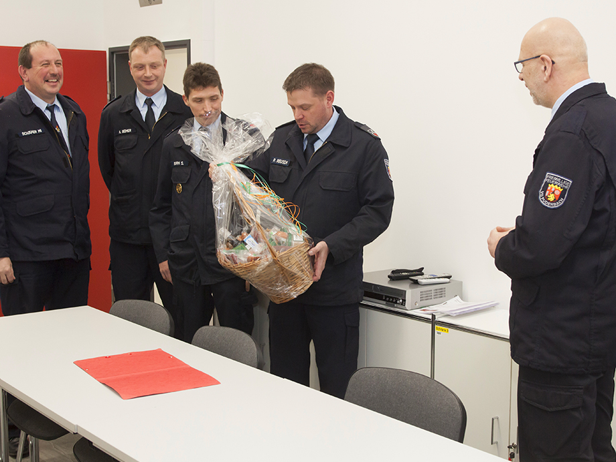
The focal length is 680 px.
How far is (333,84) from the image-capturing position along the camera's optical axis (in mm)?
3006

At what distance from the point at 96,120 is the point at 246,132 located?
3.37m

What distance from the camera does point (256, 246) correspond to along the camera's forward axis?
2548 millimetres

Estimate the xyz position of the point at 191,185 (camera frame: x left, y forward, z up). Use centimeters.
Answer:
(57, 333, 22)

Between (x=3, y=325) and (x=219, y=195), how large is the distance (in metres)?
1.09

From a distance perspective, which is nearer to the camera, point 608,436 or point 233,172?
point 608,436

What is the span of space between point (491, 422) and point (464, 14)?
1934mm

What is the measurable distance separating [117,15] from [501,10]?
3814mm

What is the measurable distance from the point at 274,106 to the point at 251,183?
1.91 meters

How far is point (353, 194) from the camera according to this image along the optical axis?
301 cm

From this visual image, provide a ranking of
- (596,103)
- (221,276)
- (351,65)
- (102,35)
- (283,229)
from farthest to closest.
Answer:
1. (102,35)
2. (351,65)
3. (221,276)
4. (283,229)
5. (596,103)

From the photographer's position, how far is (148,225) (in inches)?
144

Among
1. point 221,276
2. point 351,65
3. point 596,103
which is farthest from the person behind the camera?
point 351,65

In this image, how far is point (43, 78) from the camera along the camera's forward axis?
138 inches

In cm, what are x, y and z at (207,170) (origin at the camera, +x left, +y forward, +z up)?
(48, 325, 29)

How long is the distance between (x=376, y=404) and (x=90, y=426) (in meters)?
0.83

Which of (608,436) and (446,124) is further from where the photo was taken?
(446,124)

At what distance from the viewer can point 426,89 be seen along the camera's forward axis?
3.56 m

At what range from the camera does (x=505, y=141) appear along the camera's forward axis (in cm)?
323

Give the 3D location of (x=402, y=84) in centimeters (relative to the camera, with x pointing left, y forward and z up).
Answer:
(-51, 369, 79)

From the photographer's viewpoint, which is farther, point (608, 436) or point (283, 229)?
point (283, 229)

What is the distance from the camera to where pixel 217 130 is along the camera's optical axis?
309 centimetres

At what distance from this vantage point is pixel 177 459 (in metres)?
1.58
